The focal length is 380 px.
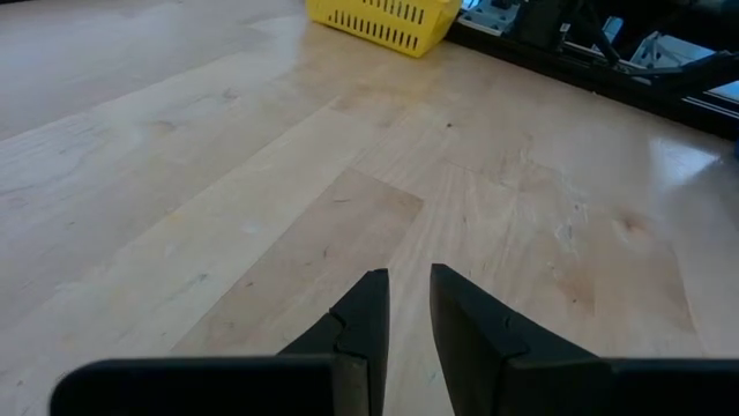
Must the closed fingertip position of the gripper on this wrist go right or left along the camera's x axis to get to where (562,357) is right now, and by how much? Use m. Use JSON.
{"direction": "right", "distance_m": 0.019}

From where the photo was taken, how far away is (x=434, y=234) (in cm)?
18.6

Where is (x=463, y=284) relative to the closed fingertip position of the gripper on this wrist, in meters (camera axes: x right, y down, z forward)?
(0.012, -0.001, -0.018)

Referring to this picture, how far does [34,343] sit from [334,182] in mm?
133

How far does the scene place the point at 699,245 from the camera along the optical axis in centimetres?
22.3

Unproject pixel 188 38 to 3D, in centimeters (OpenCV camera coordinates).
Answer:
(-14.7, -13.9, 29.6)

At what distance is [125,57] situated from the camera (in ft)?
0.838

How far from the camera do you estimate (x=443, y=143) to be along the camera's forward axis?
251 millimetres

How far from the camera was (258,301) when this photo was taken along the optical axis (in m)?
0.140

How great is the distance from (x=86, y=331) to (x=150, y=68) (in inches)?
7.70

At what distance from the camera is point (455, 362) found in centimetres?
8.3

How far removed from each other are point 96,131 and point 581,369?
0.770ft

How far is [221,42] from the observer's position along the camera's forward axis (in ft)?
0.994

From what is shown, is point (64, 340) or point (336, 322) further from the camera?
point (64, 340)

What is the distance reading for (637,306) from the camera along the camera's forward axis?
17.6 cm

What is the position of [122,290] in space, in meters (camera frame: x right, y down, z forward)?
(-0.090, 0.028, 0.133)

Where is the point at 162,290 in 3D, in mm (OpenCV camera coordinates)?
(-77, 29, 136)

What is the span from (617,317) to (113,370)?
194mm

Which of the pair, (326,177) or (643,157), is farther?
(643,157)

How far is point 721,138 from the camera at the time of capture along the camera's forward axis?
0.362 m

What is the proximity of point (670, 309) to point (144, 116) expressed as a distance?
11.57 inches

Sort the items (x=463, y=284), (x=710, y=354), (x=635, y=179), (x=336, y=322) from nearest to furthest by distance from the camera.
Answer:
(x=336, y=322) → (x=463, y=284) → (x=710, y=354) → (x=635, y=179)

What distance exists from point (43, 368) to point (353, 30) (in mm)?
344

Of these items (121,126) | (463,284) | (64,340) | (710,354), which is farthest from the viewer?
(121,126)

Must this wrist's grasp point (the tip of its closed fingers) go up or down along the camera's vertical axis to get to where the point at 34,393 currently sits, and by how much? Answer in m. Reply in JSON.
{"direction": "down", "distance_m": 0.033}

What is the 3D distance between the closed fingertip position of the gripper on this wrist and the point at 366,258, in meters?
0.058

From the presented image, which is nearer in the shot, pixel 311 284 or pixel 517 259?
pixel 311 284
